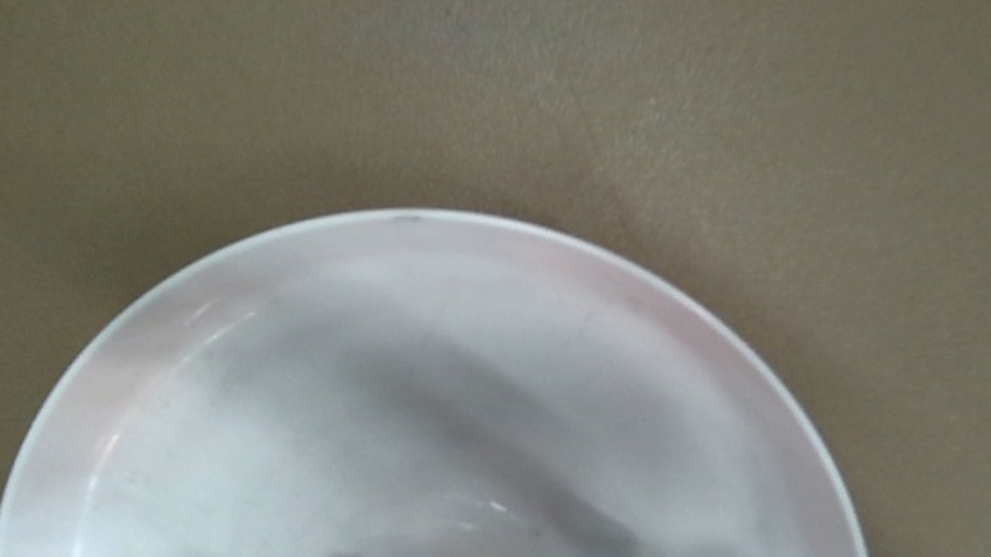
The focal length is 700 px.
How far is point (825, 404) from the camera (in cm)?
15.4
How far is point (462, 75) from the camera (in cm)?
14.7
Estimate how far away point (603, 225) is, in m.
0.150
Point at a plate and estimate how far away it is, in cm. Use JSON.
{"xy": [420, 387], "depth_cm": 15.4}
